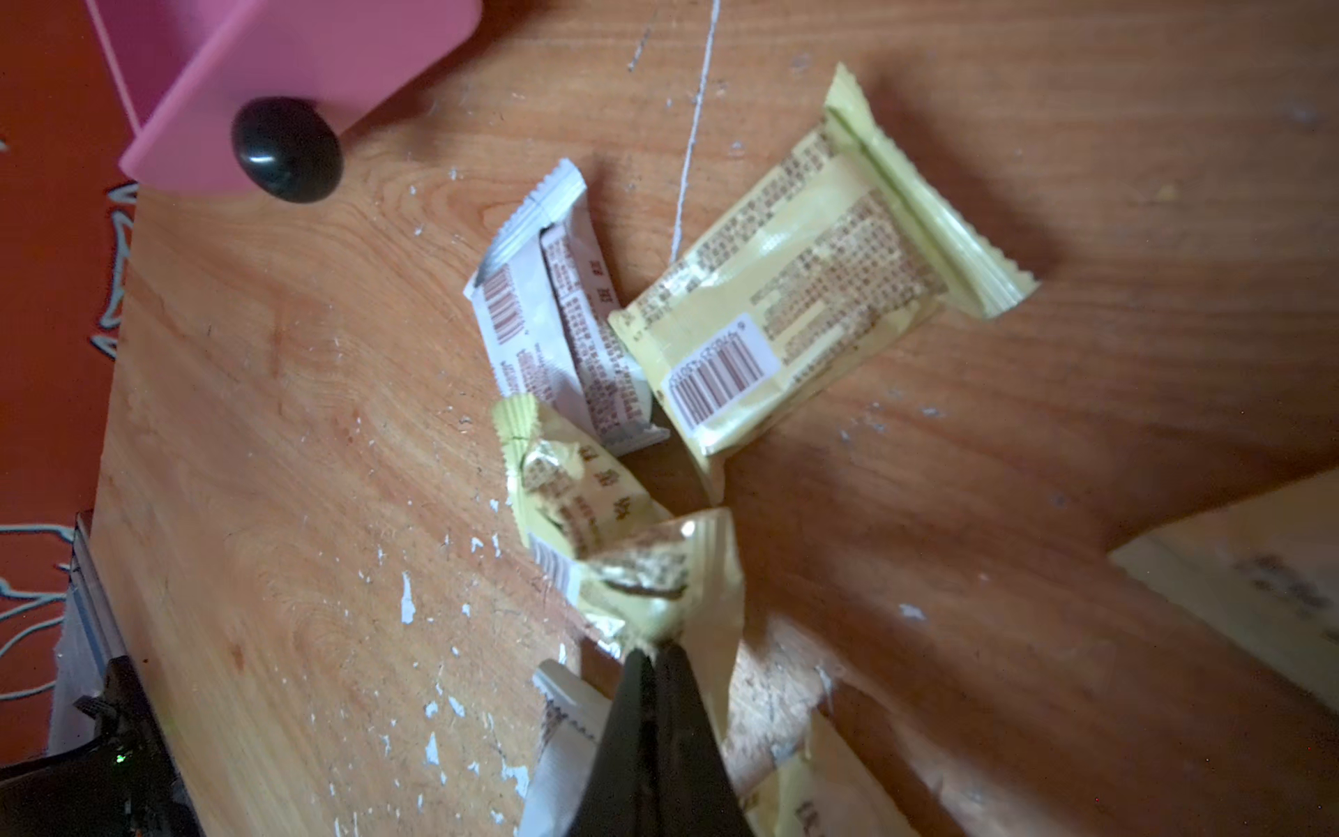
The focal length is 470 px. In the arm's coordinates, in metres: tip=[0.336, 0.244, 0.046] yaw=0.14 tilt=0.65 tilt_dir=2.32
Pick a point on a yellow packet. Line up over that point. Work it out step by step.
Yellow packet: pixel (839, 254)
Spot straight below the gripper: (706, 620)
Error right in the picture: about 0.035 m
Error up in the picture: about 0.081 m
Picture right, in the arm's axes = (cos(yaw), sin(yaw)) = (cos(0.14), sin(0.14)) = (0.990, 0.140)
Picture up, in the arm's axes = (-sin(yaw), cos(yaw)) = (-0.140, 0.990)
Move = error right * picture right + error up * picture up = 0.035 * (0.990, 0.140) + 0.081 * (-0.140, 0.990) = (0.023, 0.085) m
Goal = tip + move = (0.336, 0.244) + (0.023, 0.085) = (0.359, 0.329) m
Length of the move = sqrt(0.023^2 + 0.085^2) = 0.088 m
Already lined up (within 0.02 m)? 0.088 >= 0.02, so no
